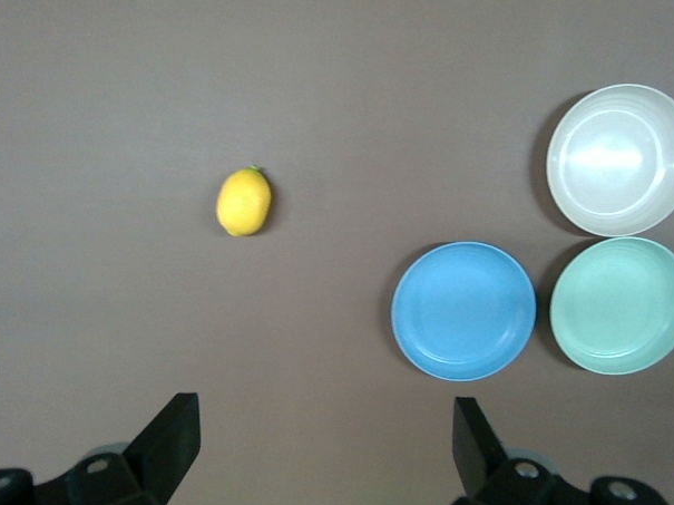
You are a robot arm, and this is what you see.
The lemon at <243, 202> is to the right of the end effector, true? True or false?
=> false
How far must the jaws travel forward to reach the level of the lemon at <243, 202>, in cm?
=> 37.5 cm
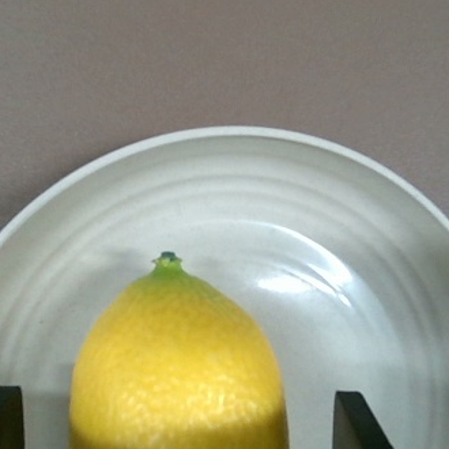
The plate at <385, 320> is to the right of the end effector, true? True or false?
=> true
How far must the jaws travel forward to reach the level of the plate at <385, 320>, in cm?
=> 2.2 cm
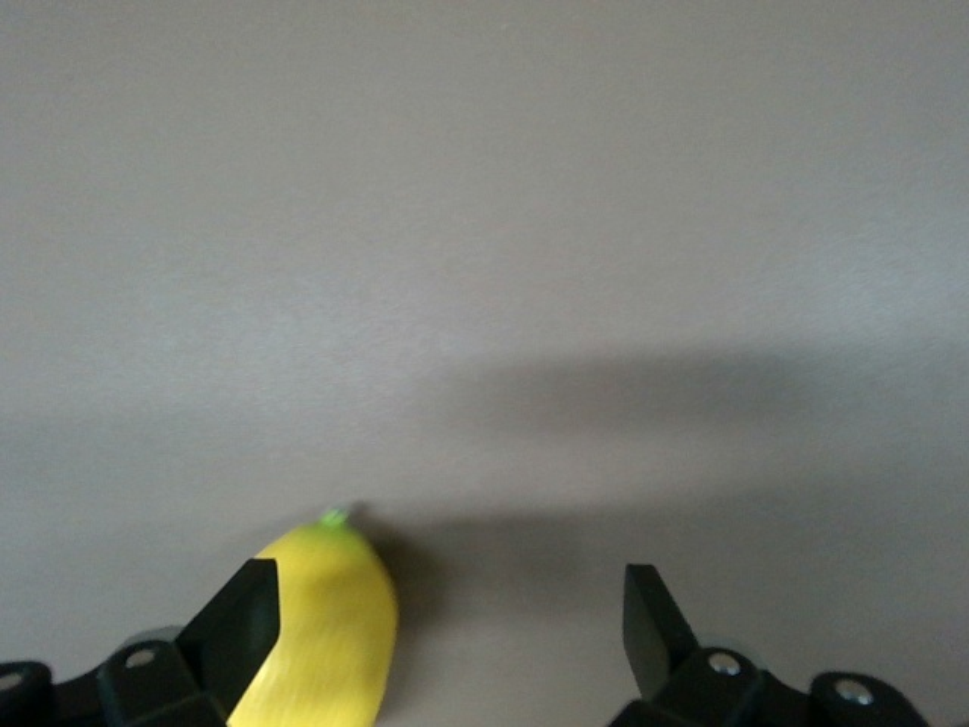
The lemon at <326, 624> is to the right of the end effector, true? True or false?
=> false
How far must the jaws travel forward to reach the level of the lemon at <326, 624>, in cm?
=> 1.9 cm
